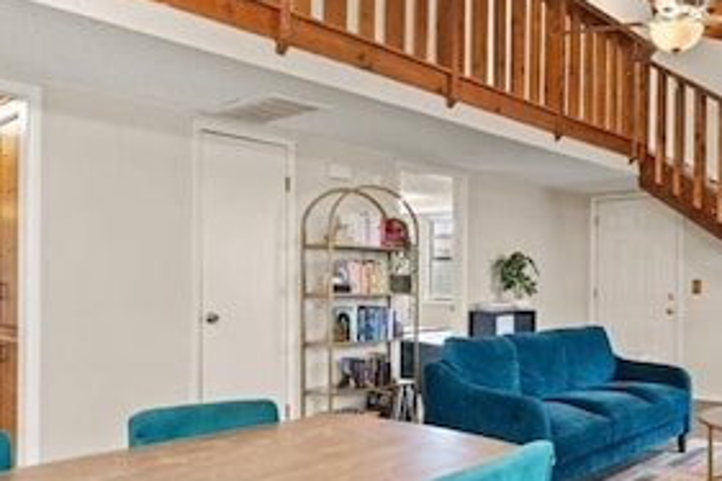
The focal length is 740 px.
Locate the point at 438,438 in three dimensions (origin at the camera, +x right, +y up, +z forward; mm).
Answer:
(236, -590, 2144)

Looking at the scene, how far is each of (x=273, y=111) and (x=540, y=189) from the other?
141 inches

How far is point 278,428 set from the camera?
235 centimetres

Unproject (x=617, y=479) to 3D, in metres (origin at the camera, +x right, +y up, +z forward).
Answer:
(1.54, -1.43, 4.16)

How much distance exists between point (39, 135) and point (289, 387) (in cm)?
216

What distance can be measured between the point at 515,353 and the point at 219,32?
2.46 m

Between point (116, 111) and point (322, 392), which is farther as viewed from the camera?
point (322, 392)

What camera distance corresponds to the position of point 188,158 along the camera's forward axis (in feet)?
15.3

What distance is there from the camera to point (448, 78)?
4317 mm

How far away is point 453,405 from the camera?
4.00 metres

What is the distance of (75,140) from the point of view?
422 cm

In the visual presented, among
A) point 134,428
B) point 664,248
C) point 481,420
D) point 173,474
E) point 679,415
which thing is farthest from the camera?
point 664,248

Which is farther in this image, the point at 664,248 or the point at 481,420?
the point at 664,248

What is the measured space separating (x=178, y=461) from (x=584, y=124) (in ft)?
14.4

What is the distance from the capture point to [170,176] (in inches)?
181

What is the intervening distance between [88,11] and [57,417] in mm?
2178

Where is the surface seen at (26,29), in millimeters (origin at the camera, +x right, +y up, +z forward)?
(-1277, 811, 3181)

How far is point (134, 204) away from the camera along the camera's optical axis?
14.6ft

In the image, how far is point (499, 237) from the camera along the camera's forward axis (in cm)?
676

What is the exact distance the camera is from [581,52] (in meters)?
5.57

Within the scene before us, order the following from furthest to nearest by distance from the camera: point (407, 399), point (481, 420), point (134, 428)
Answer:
1. point (407, 399)
2. point (481, 420)
3. point (134, 428)

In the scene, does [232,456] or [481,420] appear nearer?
[232,456]

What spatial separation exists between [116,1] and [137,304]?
1.93 metres
